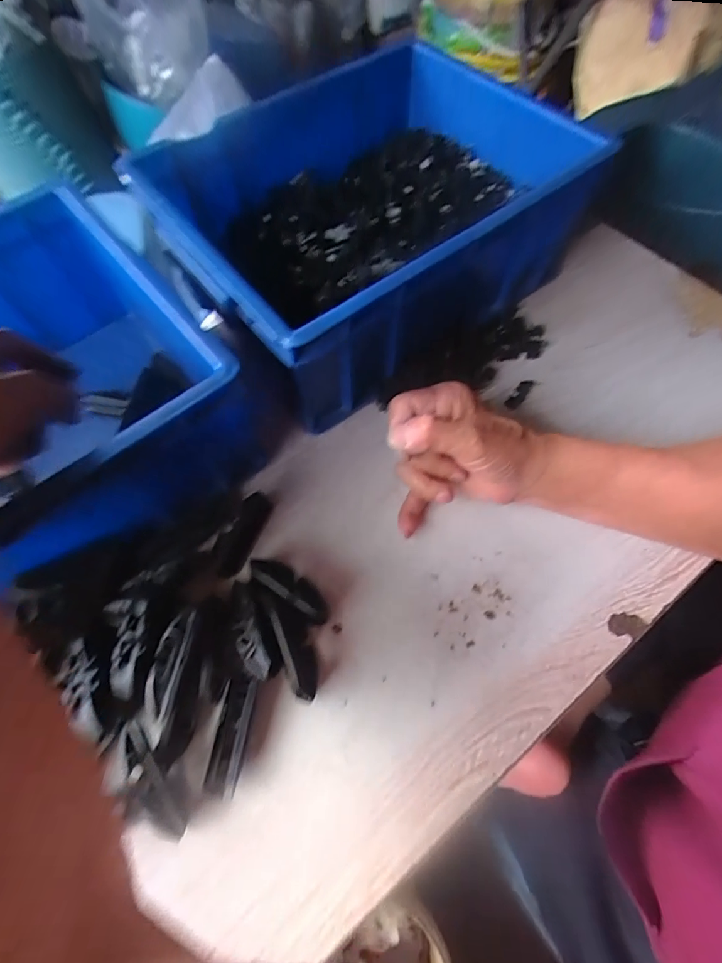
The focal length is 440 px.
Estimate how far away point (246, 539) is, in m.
0.343
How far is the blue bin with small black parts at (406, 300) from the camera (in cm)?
40.5
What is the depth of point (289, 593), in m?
0.316
